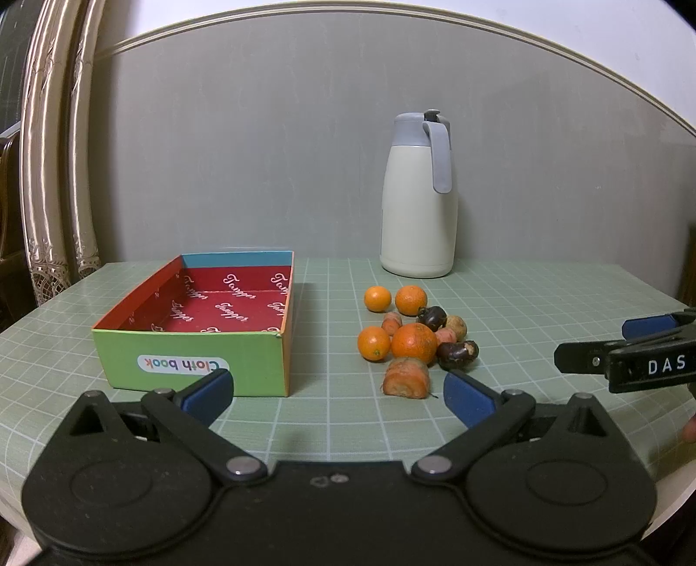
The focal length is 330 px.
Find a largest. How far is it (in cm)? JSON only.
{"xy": [413, 343], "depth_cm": 27.2}
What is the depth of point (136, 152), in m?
0.565
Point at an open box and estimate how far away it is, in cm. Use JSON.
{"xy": [196, 344], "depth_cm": 21.4}
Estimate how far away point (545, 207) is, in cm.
62.5
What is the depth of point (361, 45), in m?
0.508
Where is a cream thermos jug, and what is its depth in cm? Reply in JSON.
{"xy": [419, 198], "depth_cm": 46.4}
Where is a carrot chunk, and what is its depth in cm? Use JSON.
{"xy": [407, 378], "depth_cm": 23.3}
